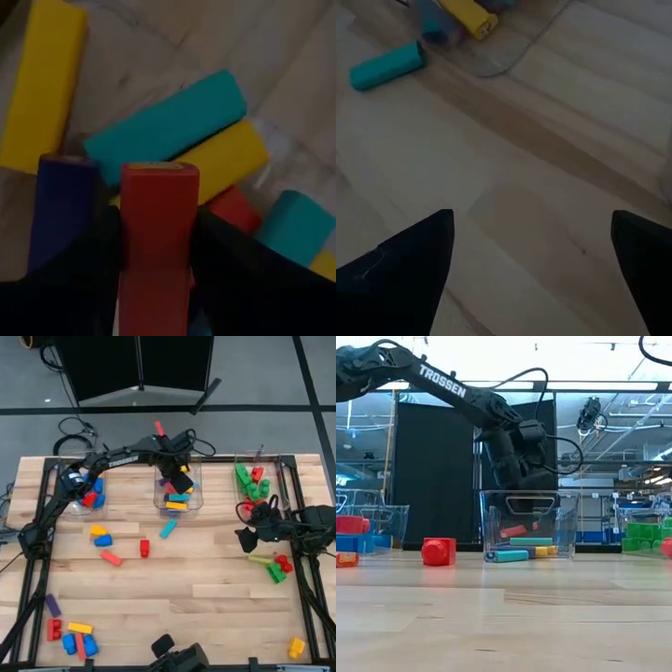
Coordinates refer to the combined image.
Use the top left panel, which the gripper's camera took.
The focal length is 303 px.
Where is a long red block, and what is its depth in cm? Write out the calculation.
Pixel: (157, 232)
Opposite edges: (125, 248), (188, 249)
Apparent size = sqrt((188 - 125)^2 + (249 - 248)^2) = 63 px
True size ≈ 1.9 cm
Distance from the camera = focal length * true size / apparent size = 303 * 1.9 / 63 = 9.1 cm
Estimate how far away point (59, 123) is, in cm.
13.1
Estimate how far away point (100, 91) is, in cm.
14.9
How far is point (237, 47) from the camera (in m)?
0.154
